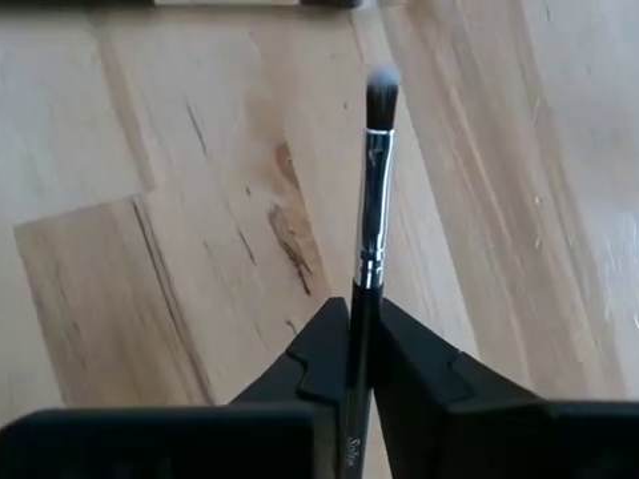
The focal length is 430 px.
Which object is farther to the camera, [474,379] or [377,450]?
[377,450]

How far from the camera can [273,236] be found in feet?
0.46

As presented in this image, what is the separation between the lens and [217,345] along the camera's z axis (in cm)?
13.7

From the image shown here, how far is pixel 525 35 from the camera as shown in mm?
158

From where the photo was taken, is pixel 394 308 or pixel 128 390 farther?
pixel 128 390

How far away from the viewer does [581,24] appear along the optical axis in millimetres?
161

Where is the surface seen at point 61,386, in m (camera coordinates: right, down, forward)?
(-0.078, 0.044, 0.130)

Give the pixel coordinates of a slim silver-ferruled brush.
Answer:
(370,200)

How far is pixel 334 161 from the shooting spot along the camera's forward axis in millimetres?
145

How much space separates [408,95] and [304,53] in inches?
1.51

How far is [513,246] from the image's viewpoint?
0.500 feet

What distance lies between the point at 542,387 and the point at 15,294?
17.6cm

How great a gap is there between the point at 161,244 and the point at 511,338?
123mm

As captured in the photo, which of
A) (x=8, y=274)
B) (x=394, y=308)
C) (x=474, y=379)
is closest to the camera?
(x=474, y=379)

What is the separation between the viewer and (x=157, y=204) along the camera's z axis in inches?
5.37

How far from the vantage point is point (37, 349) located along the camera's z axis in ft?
0.42

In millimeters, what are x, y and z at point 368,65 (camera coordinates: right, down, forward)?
(17, -60, 149)

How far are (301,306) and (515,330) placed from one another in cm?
7.6
